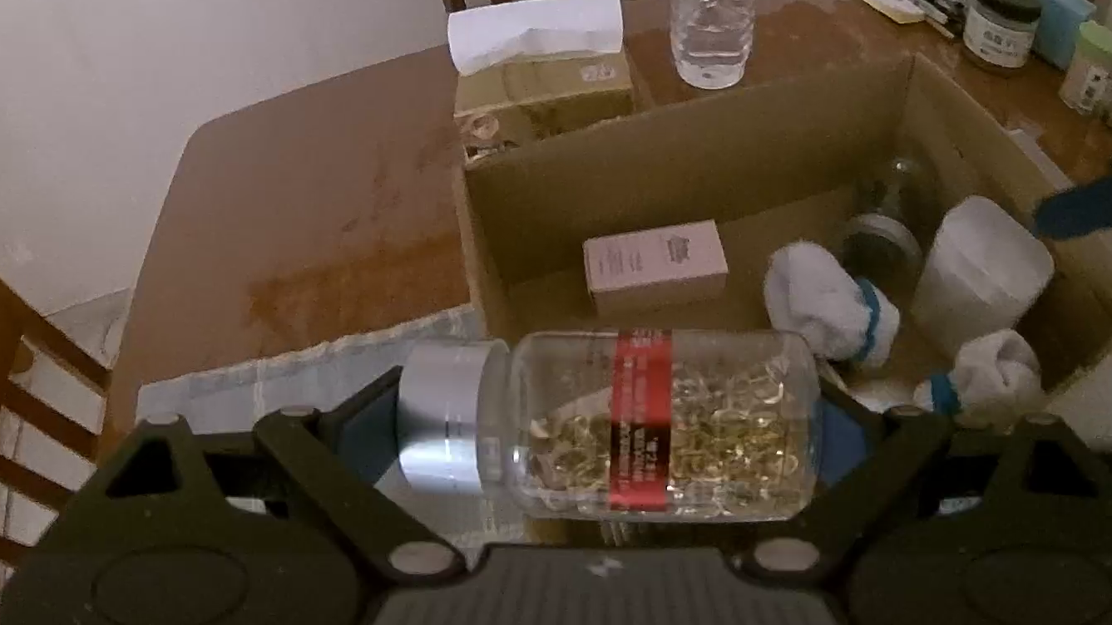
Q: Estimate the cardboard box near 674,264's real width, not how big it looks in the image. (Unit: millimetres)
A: 44 mm
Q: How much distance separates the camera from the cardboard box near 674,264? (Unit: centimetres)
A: 34.9 cm
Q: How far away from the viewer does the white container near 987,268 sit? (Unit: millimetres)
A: 262 mm
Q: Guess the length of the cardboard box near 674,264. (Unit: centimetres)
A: 7.9 cm
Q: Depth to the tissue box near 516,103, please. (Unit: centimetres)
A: 43.4 cm
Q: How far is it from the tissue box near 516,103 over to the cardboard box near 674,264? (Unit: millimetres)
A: 172 mm
